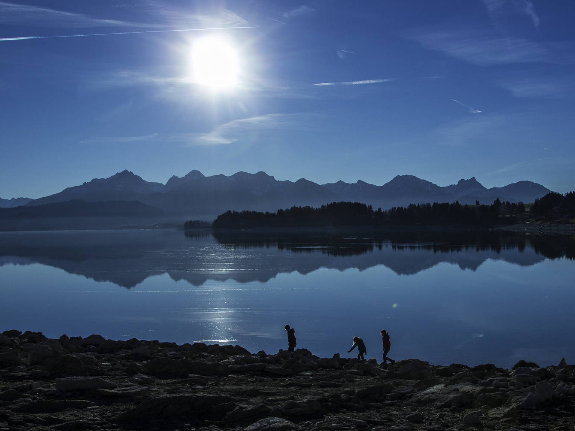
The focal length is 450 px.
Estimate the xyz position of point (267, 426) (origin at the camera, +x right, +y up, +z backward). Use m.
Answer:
(-0.30, -3.15, -6.69)

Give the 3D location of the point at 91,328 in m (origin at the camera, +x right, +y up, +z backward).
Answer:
(-8.44, -4.88, -19.57)

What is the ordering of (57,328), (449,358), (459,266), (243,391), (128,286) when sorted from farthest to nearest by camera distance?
1. (459,266)
2. (128,286)
3. (57,328)
4. (449,358)
5. (243,391)

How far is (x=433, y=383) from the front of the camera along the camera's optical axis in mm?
9460

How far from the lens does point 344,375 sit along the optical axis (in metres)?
11.0

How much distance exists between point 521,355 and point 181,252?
170 feet

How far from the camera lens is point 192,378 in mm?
9972

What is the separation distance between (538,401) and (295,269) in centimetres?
3133

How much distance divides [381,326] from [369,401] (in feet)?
34.6

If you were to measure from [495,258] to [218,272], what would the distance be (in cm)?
2956

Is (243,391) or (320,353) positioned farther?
(320,353)

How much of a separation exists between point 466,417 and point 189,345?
32.5ft

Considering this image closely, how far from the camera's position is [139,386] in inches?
342

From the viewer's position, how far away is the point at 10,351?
12.9 m

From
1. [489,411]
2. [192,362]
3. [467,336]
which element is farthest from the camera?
[467,336]

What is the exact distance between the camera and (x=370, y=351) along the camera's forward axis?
15.1 metres

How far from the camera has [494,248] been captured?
207ft

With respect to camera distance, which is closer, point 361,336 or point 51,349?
point 51,349

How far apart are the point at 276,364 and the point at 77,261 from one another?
43149 mm

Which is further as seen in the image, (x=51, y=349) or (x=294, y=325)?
(x=294, y=325)

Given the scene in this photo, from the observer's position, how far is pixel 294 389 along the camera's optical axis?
948 centimetres

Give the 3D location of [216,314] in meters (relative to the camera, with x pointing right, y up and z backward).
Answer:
(-3.40, -4.78, -21.75)

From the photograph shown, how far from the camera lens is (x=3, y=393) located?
802 cm
